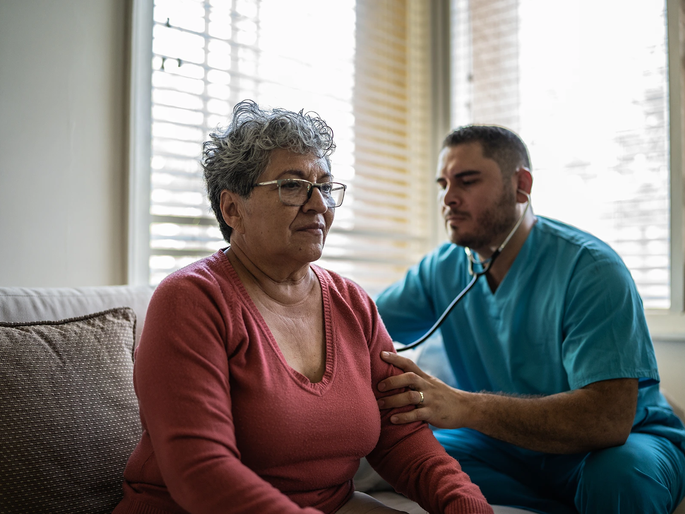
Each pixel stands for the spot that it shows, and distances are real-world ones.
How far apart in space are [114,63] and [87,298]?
0.70 meters

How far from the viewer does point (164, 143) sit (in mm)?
1762

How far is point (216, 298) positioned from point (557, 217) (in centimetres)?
167

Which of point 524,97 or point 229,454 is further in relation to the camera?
point 524,97

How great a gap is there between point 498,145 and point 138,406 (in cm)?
117

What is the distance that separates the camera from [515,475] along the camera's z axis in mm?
1540

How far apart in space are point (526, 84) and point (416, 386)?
64.7 inches

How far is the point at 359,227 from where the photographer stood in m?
2.39

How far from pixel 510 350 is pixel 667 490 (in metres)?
0.46

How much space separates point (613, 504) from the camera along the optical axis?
47.5 inches

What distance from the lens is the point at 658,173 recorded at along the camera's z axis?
6.60 feet

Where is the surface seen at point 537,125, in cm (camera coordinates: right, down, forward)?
(78, -53, 234)

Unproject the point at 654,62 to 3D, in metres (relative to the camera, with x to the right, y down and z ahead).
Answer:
(1.09, -0.68, 2.03)

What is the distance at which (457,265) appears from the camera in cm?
176

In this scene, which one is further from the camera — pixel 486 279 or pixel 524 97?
pixel 524 97

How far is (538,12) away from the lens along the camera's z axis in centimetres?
236

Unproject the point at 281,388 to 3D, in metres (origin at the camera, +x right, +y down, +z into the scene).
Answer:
(-0.10, 0.22, 0.98)

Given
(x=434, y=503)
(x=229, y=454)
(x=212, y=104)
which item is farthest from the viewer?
(x=212, y=104)

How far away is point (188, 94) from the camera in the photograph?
71.3 inches

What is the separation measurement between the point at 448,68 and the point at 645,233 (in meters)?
1.13

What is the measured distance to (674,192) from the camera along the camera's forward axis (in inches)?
77.0

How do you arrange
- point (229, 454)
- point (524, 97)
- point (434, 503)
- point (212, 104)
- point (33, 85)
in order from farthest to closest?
point (524, 97) → point (212, 104) → point (33, 85) → point (434, 503) → point (229, 454)

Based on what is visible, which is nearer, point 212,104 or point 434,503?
point 434,503
